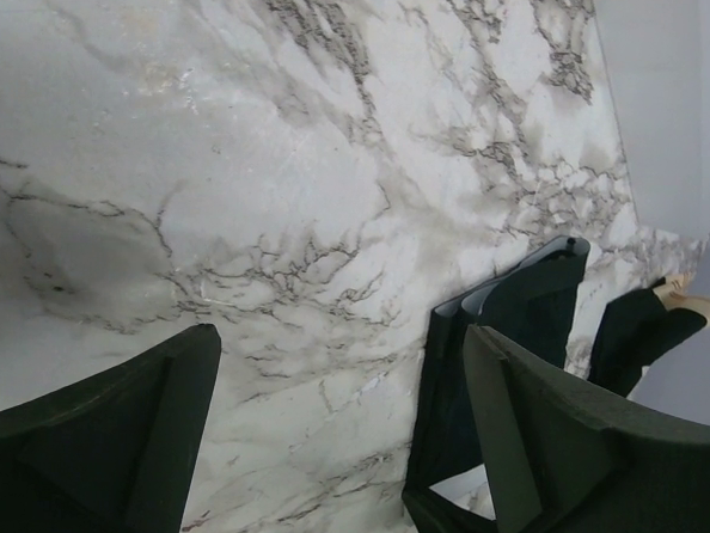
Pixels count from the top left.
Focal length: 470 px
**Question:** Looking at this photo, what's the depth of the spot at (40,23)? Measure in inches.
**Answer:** approx. 4.9 in

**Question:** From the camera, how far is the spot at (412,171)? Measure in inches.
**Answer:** approx. 9.2 in

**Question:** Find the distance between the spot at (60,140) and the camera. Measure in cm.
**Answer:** approx. 13.5 cm

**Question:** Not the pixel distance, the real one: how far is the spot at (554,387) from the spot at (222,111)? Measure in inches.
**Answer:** approx. 5.3 in

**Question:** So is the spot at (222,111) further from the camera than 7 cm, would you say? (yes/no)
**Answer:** yes

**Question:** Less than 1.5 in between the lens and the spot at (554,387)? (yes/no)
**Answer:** no

